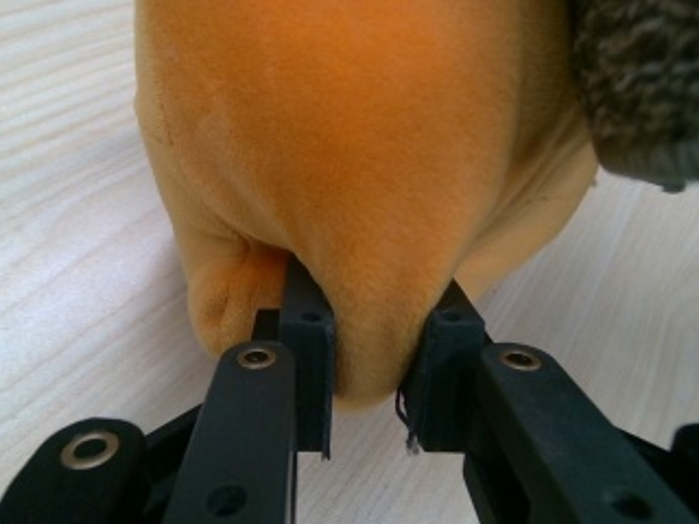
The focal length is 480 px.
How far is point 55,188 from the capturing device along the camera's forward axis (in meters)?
0.149

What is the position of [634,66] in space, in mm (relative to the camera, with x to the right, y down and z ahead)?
(54, -37, 94)

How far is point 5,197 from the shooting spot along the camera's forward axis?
0.140 meters

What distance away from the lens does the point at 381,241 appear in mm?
78

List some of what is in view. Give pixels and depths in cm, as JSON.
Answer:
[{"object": "orange cloth", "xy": [359, 164], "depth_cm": 7.4}]

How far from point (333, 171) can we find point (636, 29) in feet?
0.218

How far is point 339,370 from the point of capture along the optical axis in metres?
0.087

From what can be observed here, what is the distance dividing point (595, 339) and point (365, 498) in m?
0.127

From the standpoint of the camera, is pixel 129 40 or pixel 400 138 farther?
pixel 129 40

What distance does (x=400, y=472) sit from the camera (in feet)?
0.460

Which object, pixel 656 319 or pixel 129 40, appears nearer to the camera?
pixel 129 40

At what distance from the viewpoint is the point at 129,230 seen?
0.151 metres

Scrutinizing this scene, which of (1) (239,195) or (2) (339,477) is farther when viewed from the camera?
(2) (339,477)

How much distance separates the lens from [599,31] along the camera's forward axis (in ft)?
0.312

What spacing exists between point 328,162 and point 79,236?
0.106 m

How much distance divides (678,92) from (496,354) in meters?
0.061

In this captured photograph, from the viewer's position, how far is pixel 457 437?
83mm

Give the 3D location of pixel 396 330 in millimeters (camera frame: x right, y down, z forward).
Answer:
(8, 12, 83)
